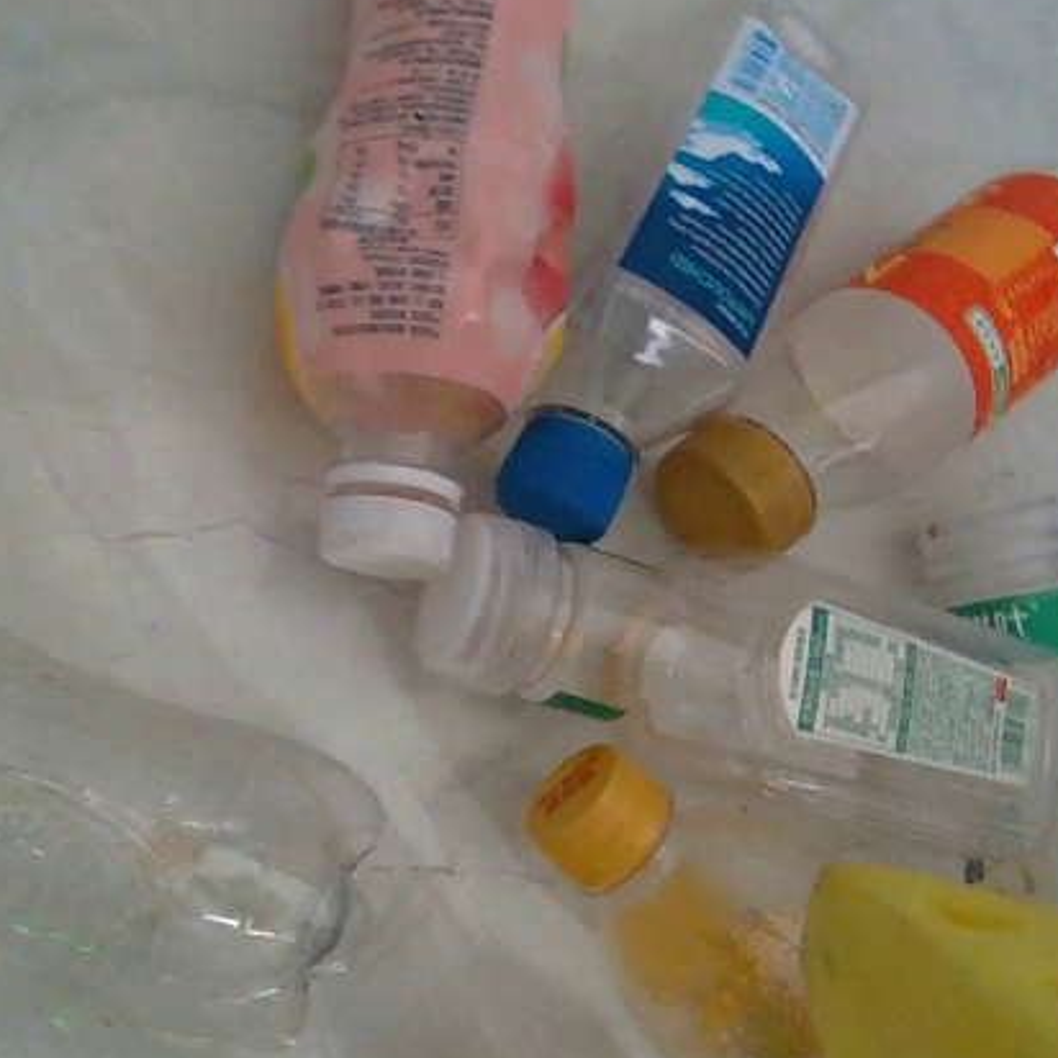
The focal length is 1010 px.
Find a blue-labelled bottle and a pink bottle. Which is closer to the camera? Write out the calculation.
Blue-labelled bottle: at (668, 317), depth ≈ 24.1 cm
Pink bottle: at (424, 270), depth ≈ 20.9 cm
Compare the depths: 20.9 < 24.1
Closer: pink bottle
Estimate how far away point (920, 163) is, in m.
0.350
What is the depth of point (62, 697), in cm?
22.3
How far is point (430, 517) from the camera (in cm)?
22.0
